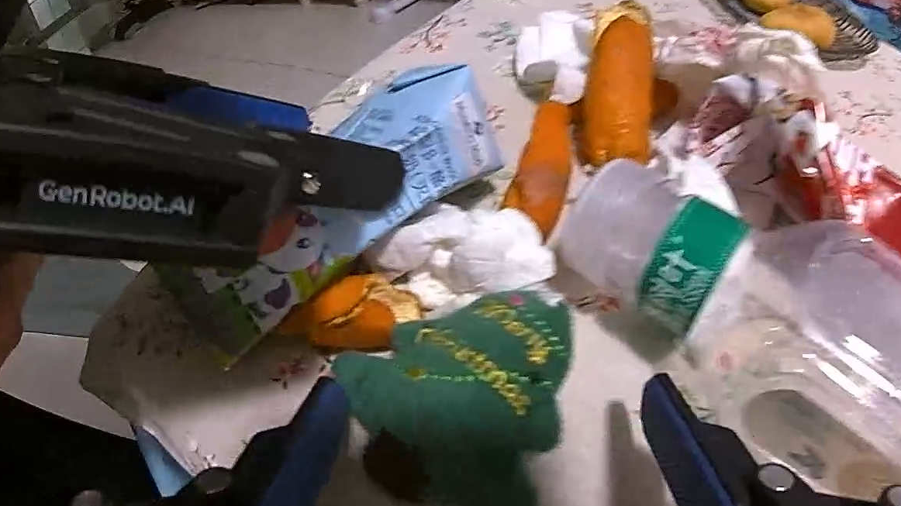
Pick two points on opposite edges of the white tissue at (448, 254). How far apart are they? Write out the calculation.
Real size ≈ 5.0 cm
Edges: (387, 272), (538, 230)
Size in the image = √((538 − 387)² + (272 − 230)²) = 157 px
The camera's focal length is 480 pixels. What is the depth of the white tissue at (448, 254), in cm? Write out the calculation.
Distance from the camera = focal length × real size ÷ size in the image = 480 × 5.0 ÷ 157 = 15.3 cm
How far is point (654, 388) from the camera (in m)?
0.10
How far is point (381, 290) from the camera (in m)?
0.14
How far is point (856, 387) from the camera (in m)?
0.08
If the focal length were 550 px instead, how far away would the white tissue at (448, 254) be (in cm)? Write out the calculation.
Distance from the camera = focal length × real size ÷ size in the image = 550 × 5.0 ÷ 157 = 17.5 cm
